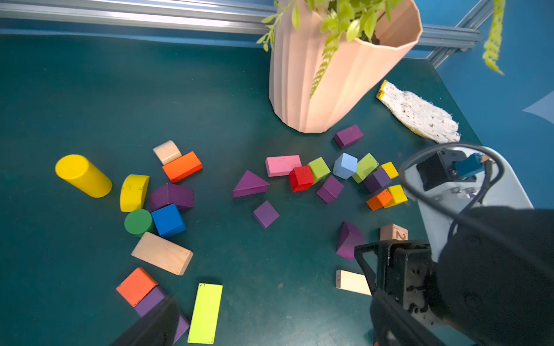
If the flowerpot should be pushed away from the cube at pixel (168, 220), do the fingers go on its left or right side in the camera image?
left
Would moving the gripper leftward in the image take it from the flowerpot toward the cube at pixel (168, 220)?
yes
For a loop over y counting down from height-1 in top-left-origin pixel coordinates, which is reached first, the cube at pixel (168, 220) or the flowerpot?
the cube
